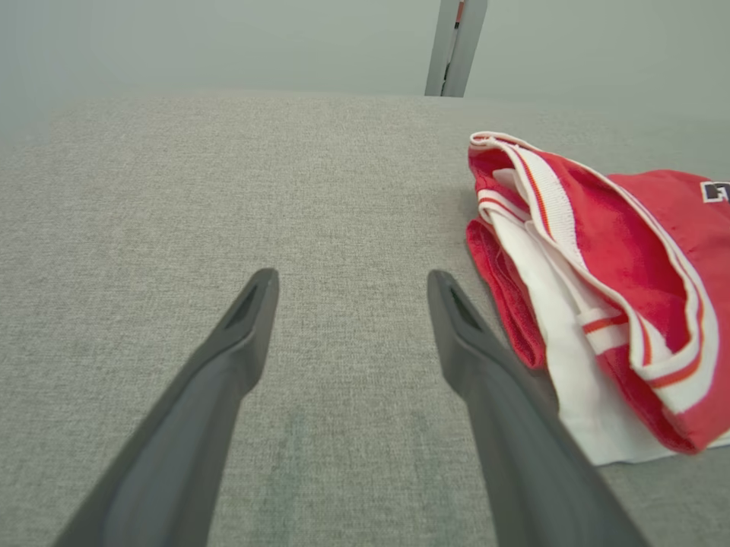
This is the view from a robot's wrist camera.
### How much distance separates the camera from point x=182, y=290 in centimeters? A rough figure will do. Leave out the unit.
18

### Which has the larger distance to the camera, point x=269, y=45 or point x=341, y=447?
point x=269, y=45

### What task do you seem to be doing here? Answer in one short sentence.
I seem to be about to handle a crumpled garment, perhaps to pick it up or fold it.

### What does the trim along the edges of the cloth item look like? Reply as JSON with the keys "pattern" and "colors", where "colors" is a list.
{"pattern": "striped", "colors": ["white", "red"]}

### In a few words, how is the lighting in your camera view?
Bright, soft and even

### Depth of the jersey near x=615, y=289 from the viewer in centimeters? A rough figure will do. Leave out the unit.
17

